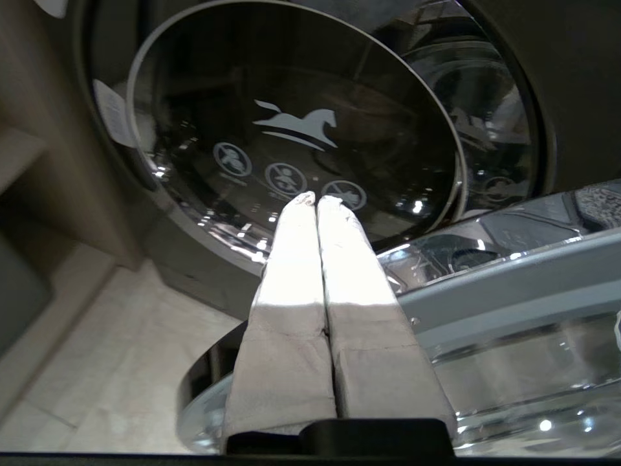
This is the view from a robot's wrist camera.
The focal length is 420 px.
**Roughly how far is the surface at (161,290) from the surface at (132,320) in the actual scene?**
Roughly 4.0 in

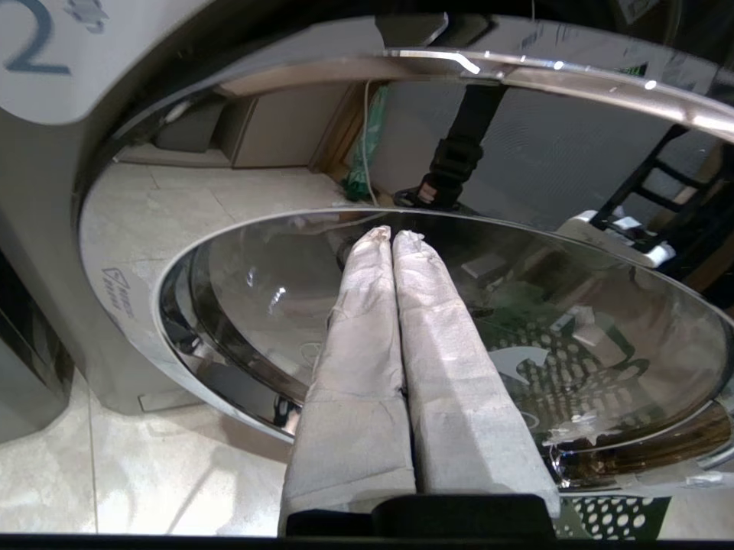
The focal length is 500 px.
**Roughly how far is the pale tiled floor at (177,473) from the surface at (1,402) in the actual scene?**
Roughly 13.0 in

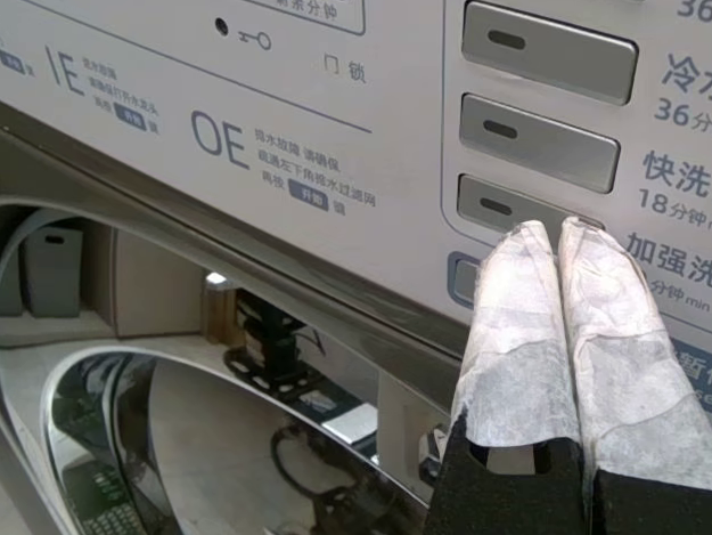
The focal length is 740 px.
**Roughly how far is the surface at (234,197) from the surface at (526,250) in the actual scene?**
Roughly 4.6 in

